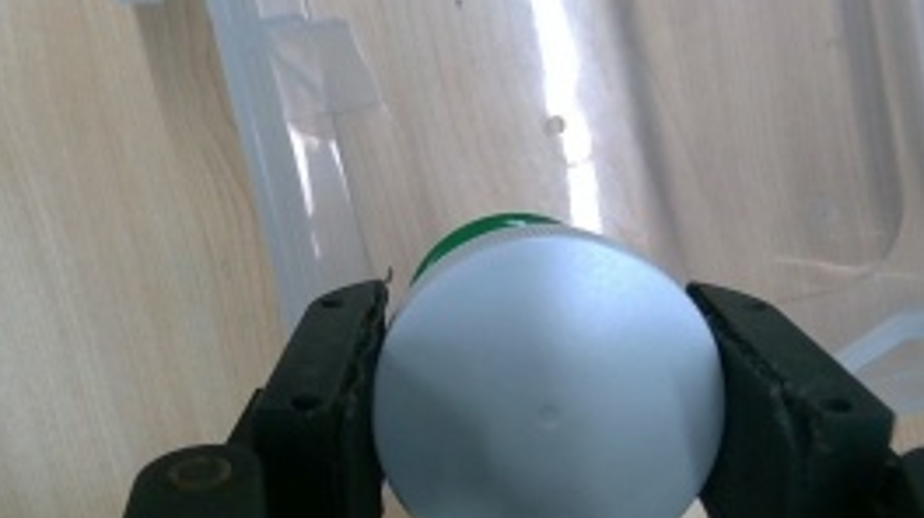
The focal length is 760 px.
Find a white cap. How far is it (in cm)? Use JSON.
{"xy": [547, 372], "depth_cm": 8.4}
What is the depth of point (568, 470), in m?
0.09
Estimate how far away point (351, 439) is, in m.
0.08
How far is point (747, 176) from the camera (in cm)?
24.6
